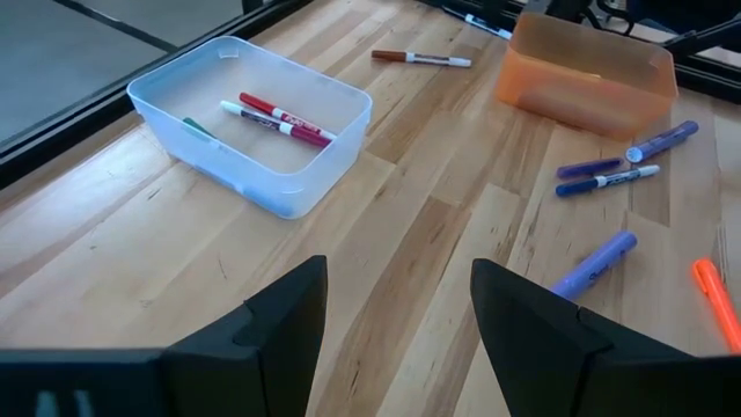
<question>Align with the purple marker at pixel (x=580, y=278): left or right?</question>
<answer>Right</answer>
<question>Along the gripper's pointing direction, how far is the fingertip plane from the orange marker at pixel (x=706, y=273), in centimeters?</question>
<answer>Around 18.9 cm</answer>
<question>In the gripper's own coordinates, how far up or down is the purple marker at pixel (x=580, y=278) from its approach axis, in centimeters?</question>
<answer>9.8 cm down</answer>
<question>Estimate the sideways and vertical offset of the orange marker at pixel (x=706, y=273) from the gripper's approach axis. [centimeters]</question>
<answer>27.9 cm right, 10.5 cm down</answer>
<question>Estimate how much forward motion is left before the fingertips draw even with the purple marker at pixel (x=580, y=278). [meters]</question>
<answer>Around 0.169 m</answer>
